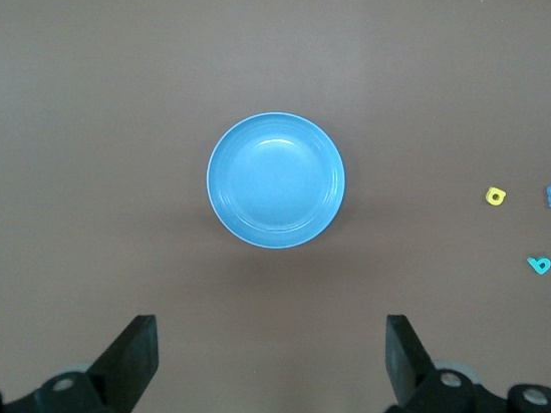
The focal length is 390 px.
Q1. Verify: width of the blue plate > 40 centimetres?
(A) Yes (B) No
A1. (B)

